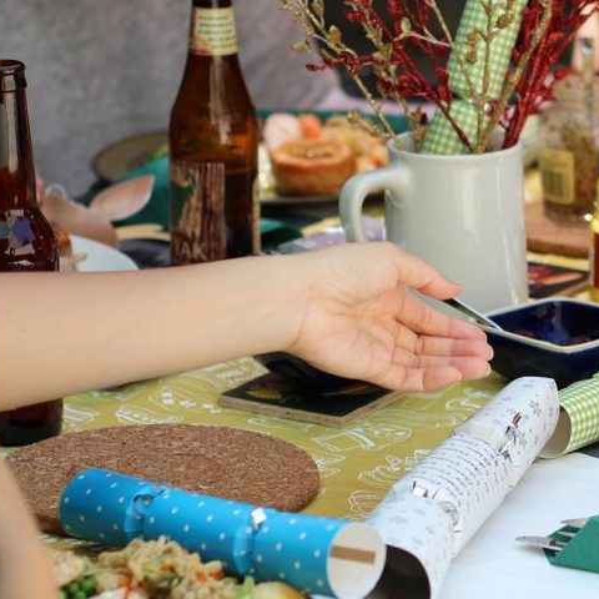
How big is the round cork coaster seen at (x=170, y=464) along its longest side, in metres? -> 0.19
